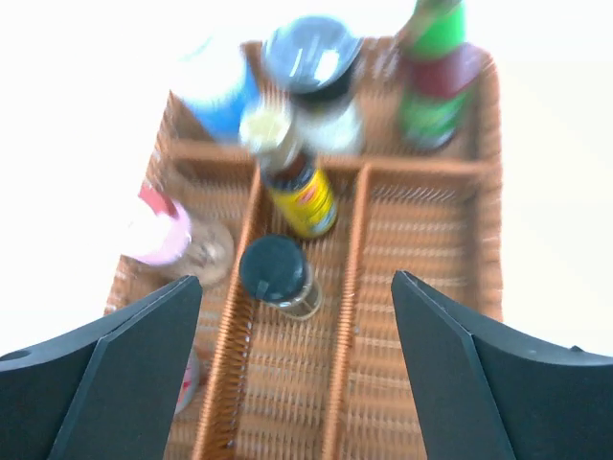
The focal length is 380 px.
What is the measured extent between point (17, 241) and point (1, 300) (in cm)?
6.3

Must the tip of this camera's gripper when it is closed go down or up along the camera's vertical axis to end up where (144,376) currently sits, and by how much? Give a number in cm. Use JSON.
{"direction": "down", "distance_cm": 1.8}

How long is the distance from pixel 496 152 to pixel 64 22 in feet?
1.855

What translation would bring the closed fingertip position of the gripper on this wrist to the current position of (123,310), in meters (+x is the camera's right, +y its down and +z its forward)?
(-0.046, 0.002, -0.046)

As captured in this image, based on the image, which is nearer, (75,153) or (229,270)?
(229,270)

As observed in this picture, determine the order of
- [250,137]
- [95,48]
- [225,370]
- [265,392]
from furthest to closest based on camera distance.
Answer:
[95,48]
[265,392]
[225,370]
[250,137]

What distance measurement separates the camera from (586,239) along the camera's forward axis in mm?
306

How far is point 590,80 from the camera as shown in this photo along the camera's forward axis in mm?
348

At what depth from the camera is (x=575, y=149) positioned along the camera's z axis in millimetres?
330

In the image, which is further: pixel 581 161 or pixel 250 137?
pixel 581 161

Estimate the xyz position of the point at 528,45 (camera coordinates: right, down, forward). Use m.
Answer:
(0.219, -0.187, 0.370)

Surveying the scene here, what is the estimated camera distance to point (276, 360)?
12.30 inches

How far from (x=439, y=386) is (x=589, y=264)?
281 mm

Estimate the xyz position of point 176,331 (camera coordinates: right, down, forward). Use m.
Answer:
(-0.043, 0.032, 0.122)

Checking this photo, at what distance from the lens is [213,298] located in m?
0.339

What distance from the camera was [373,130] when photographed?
1.185 feet

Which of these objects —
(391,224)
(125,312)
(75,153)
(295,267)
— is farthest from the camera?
(75,153)

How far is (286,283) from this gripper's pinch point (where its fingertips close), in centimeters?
7.5

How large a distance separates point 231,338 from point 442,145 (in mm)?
236

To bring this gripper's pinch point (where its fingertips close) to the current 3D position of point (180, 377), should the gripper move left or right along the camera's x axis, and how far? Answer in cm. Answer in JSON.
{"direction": "left", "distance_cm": 3.8}

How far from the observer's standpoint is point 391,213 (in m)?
0.333

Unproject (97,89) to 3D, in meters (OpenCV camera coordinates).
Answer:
(-0.257, -0.175, 0.454)

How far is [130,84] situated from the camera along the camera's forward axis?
44.6 centimetres

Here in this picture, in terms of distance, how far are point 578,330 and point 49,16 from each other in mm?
711

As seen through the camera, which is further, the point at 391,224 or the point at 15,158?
the point at 15,158

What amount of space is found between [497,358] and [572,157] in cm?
34.1

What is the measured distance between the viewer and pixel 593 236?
0.306 m
